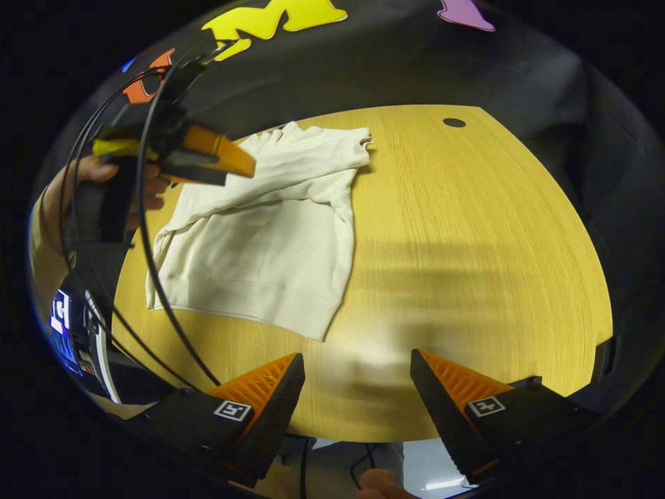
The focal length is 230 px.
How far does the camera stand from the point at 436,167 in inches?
12.70

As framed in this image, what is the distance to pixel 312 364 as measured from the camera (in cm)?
22.2

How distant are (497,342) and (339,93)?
27.28 inches

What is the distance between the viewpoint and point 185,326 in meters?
0.297

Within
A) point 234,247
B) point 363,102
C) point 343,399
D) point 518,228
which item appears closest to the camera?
point 343,399

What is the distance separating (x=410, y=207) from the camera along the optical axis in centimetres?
29.4

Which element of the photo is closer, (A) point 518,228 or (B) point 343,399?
(B) point 343,399

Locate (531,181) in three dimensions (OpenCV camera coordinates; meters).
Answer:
(0.341, -0.142, 0.256)

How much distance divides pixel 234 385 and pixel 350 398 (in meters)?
0.153

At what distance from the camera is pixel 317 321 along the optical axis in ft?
0.789

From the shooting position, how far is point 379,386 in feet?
0.620

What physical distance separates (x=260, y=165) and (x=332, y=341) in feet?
1.384

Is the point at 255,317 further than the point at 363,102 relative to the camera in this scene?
No

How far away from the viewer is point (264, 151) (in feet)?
1.641

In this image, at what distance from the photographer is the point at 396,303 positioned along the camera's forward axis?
0.232 meters

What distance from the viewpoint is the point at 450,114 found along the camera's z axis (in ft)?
1.376

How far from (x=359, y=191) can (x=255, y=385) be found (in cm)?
31.5

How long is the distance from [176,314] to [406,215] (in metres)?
0.429

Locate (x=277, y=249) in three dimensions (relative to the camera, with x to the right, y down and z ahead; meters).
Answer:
(-0.077, 0.000, 0.306)

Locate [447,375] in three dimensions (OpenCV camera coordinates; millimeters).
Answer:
(63, 81, 95)

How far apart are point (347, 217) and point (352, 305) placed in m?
0.131

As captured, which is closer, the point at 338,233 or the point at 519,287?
the point at 519,287

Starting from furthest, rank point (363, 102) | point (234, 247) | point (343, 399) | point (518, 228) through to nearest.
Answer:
point (363, 102) → point (234, 247) → point (518, 228) → point (343, 399)
